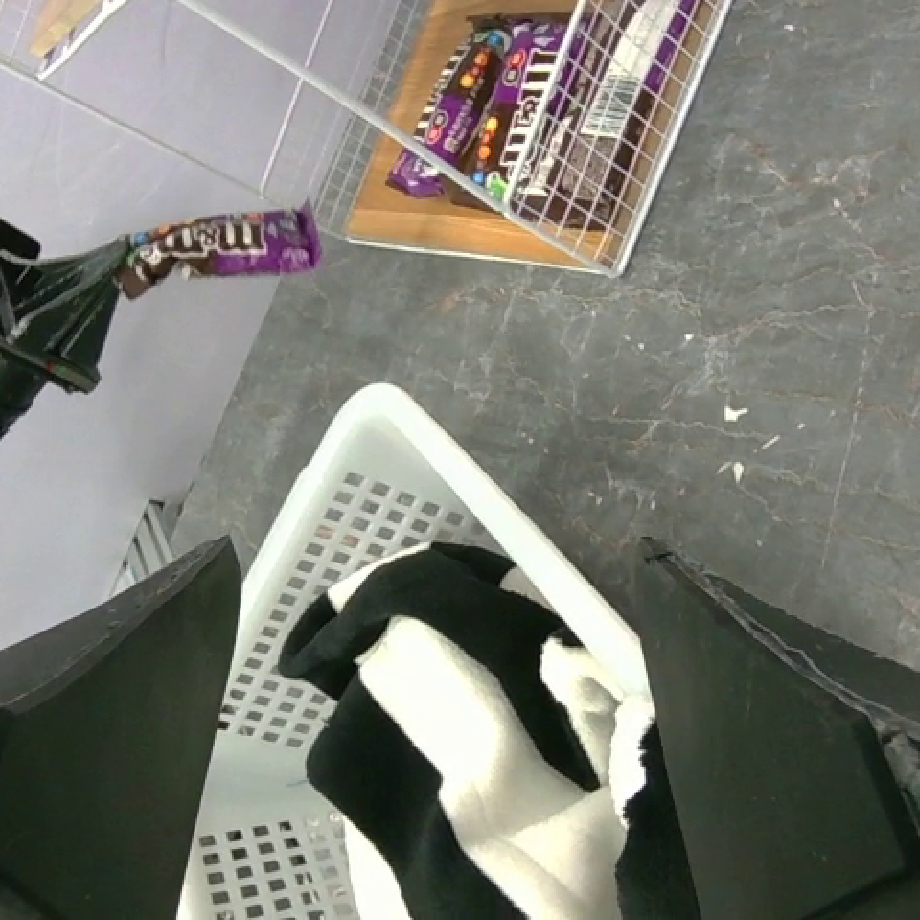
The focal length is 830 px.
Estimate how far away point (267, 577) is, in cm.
40.0
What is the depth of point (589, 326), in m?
0.419
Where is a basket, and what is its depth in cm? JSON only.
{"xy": [393, 489], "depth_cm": 39.4}
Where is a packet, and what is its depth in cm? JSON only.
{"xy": [229, 244], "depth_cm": 45.5}
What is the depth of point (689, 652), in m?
0.115
